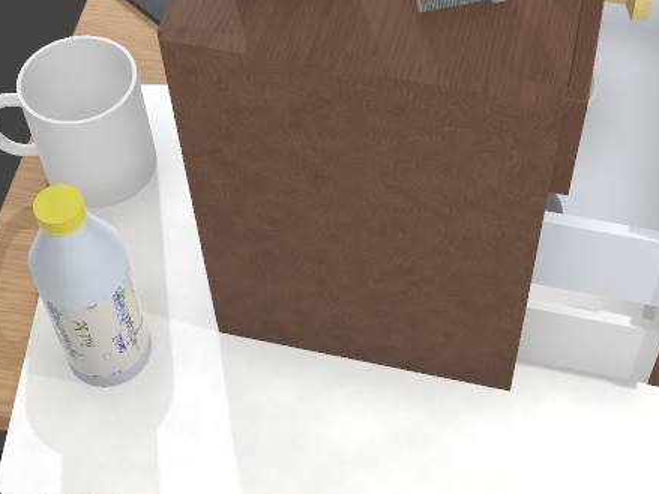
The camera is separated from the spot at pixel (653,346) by 78.5 centimetres.
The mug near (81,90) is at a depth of 95.3 centimetres.
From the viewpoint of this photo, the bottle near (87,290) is 75.1 centimetres away.
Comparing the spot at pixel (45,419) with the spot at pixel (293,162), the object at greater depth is the spot at pixel (45,419).
